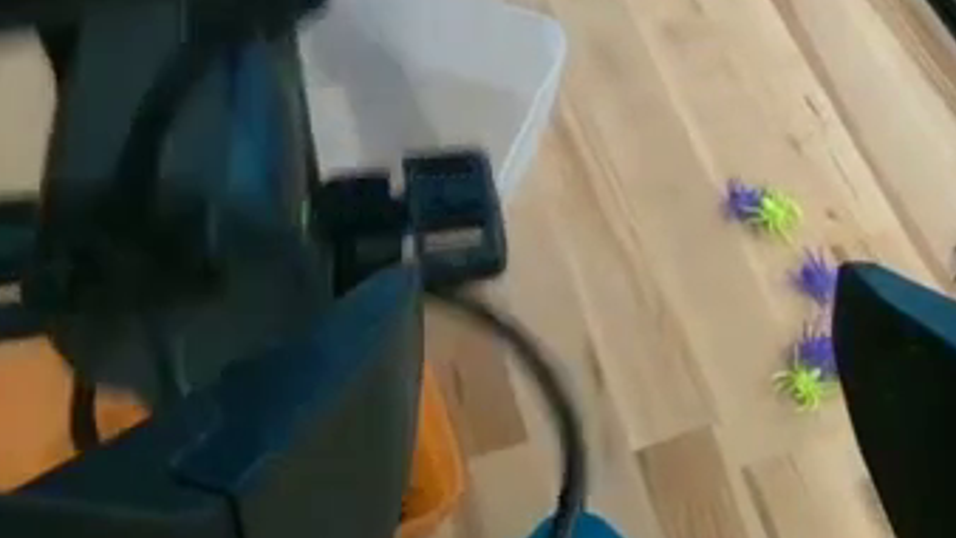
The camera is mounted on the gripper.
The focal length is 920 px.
Question: If the image were flipped top to bottom before planning, on which side, right or left, would the orange bin @ (x=18, y=395) appear?
Answer: left

Question: If the orange bin @ (x=18, y=395) were pushed directly away from the centre of the photo, which way would it move in the image, left or right?
Answer: left

